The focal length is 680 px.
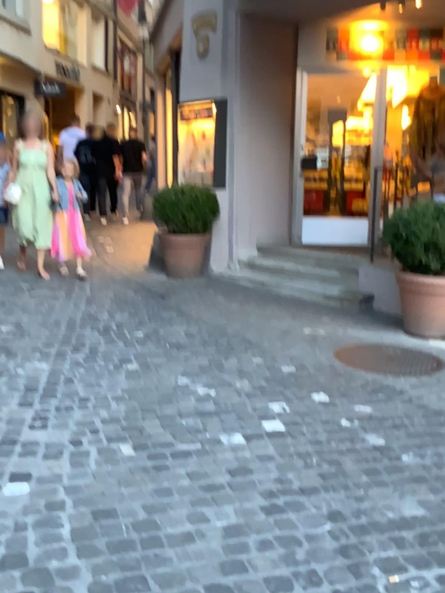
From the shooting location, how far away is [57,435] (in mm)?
3150

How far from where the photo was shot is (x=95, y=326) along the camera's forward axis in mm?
4778

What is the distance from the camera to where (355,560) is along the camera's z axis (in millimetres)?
2272

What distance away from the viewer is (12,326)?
4.61 meters

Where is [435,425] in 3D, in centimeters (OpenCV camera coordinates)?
(107, 65, 344)

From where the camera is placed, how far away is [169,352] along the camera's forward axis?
442 centimetres

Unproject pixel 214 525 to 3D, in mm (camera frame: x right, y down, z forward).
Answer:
(-29, 805, 2432)

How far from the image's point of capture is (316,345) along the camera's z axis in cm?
466

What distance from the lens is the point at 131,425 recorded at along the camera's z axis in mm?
3304

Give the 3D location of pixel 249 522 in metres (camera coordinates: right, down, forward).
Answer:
(0.10, 0.81, 2.47)

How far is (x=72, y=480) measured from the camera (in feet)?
8.91

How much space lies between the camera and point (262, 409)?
3.55m

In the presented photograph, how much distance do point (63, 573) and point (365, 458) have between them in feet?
4.81
